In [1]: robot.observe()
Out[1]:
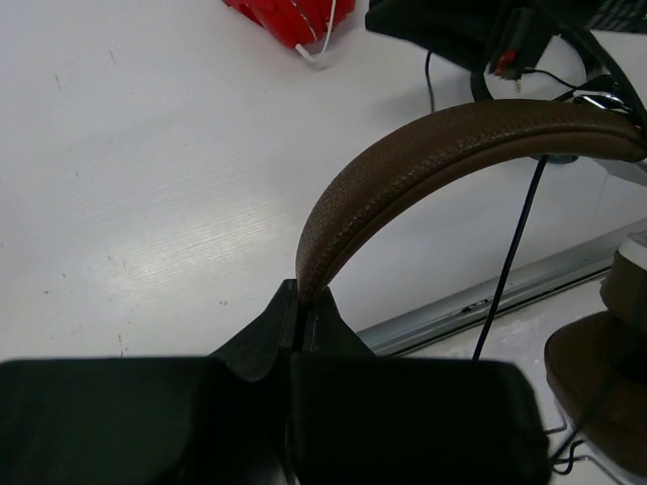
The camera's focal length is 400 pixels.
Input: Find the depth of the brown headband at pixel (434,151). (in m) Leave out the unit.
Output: 0.10
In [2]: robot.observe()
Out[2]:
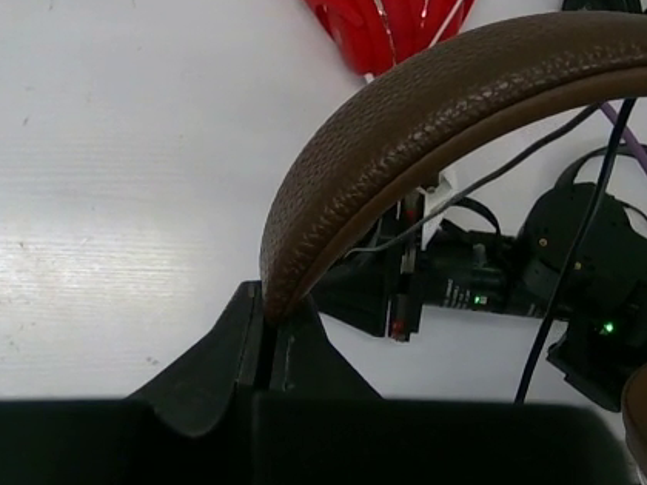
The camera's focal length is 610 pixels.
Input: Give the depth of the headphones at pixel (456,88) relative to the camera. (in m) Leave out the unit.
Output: 0.10
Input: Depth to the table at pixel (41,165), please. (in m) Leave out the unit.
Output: 0.46
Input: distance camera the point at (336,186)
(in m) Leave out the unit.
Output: 0.10
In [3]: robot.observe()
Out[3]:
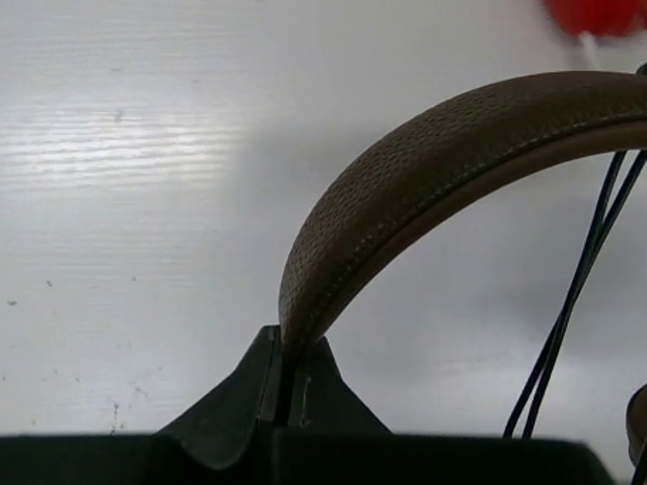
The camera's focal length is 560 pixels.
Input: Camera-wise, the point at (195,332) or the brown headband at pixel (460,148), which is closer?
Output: brown headband at pixel (460,148)
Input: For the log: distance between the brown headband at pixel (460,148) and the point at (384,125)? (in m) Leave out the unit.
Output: 0.26
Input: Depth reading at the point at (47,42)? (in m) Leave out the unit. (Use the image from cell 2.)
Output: 0.47
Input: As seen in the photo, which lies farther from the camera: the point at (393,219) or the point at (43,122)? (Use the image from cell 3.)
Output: point at (43,122)
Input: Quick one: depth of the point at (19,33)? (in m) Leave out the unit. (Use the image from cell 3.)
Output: 0.32
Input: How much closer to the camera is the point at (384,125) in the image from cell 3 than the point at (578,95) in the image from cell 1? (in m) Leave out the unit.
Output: 0.09
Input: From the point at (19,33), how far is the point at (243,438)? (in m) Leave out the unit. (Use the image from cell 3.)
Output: 0.32
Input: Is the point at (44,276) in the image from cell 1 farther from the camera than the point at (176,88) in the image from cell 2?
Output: nope
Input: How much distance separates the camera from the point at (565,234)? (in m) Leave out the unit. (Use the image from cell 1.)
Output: 0.47
